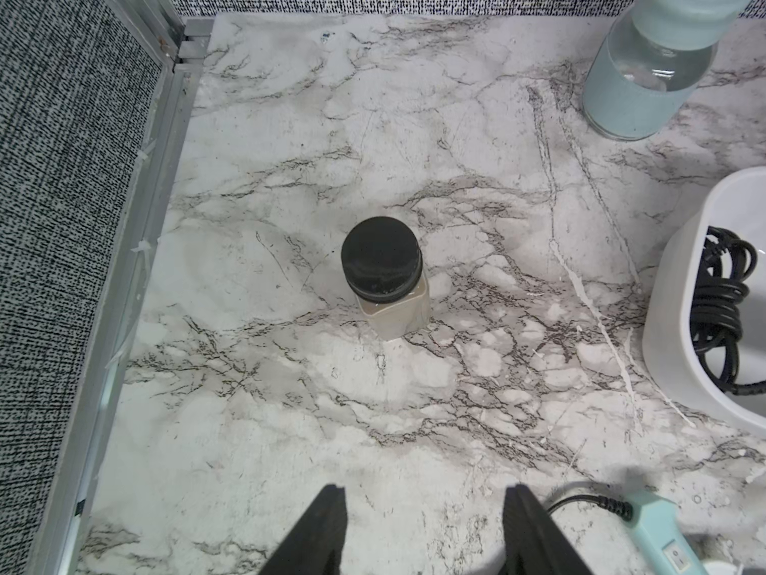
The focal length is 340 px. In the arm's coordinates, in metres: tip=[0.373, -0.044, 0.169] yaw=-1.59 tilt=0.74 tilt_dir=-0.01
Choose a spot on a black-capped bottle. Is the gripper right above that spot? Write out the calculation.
Black-capped bottle: at (384, 268)
Going straight down, the gripper lands at: (420, 445)
Error right in the image: about -0.019 m
Error up in the image: about 0.090 m
Image right, in the arm's axes = (cos(yaw), sin(yaw)) = (cos(-1.59), sin(-1.59)) = (-0.019, -1.000)
Image up, in the arm's axes = (-sin(yaw), cos(yaw)) = (1.000, -0.019)
Move = error right * image right + error up * image up = -0.019 * (-0.019, -1.000) + 0.090 * (1.000, -0.019) = (0.090, 0.017) m
New position = tip + move = (0.373, -0.044) + (0.090, 0.017) = (0.463, -0.027) m
Length of the move = sqrt(0.090^2 + 0.017^2) = 0.092 m
Lined up (within 0.02 m)? 0.092 >= 0.02, so no
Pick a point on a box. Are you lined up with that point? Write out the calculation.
Box: at (658, 336)
Going straight down, the gripper lands at: (420, 445)
Error right in the image: about 0.159 m
Error up in the image: about 0.068 m
Image right, in the arm's axes = (cos(yaw), sin(yaw)) = (cos(-1.59), sin(-1.59)) = (-0.019, -1.000)
Image up, in the arm's axes = (-sin(yaw), cos(yaw)) = (1.000, -0.019)
Move = error right * image right + error up * image up = 0.159 * (-0.019, -1.000) + 0.068 * (1.000, -0.019) = (0.065, -0.160) m
New position = tip + move = (0.373, -0.044) + (0.065, -0.160) = (0.438, -0.204) m
Length of the move = sqrt(0.065^2 + (-0.160)^2) = 0.173 m
Lined up (within 0.02 m)? 0.173 >= 0.02, so no
